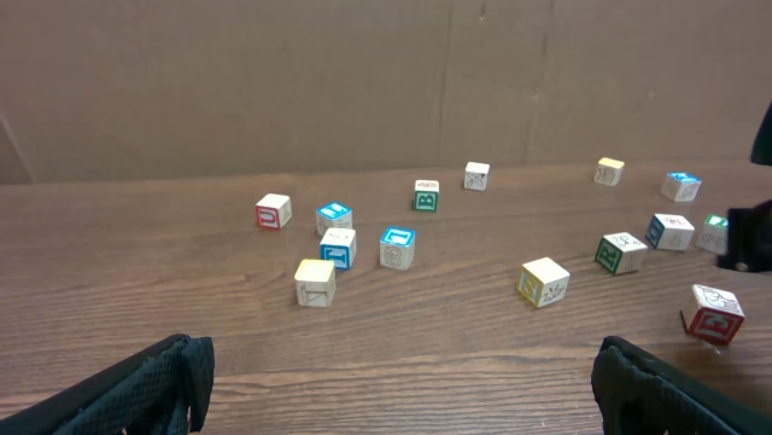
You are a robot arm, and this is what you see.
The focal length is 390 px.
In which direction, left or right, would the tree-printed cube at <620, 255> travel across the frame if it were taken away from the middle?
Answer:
right
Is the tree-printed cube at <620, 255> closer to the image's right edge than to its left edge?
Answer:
yes
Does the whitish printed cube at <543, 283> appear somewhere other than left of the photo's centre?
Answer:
yes
